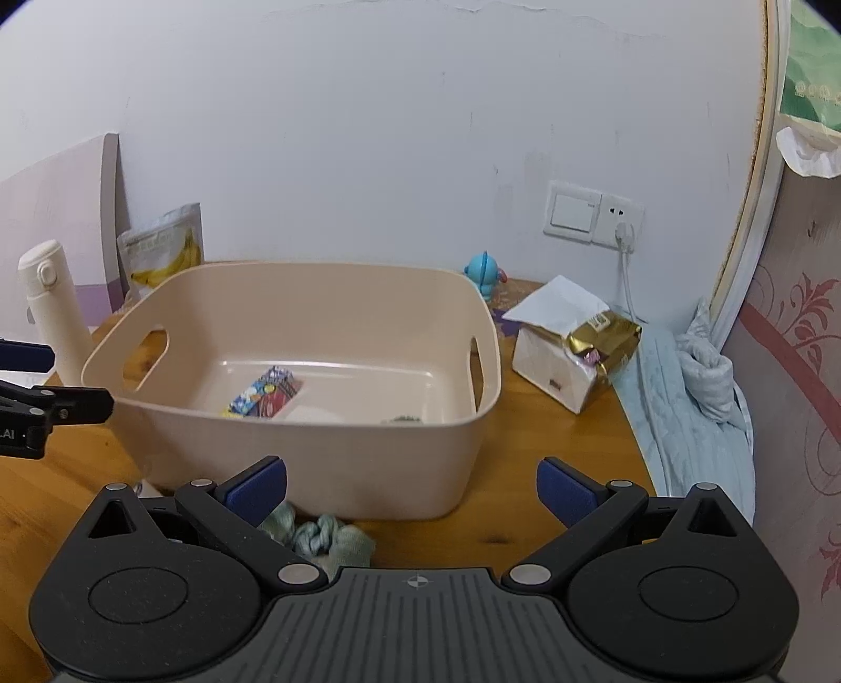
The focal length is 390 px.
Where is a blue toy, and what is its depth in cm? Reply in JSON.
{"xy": [483, 269], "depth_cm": 52.7}
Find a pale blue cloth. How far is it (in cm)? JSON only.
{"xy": [702, 449], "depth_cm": 40.3}
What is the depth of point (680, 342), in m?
0.596
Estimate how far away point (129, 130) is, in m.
0.476
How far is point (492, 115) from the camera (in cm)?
48.3
